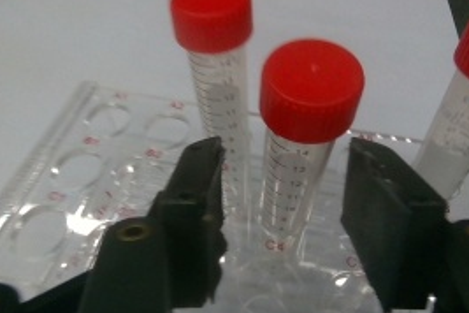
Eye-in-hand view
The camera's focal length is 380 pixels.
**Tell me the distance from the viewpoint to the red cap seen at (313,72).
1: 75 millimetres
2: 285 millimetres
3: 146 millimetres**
1

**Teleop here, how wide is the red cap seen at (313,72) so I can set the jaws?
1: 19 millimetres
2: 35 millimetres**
1

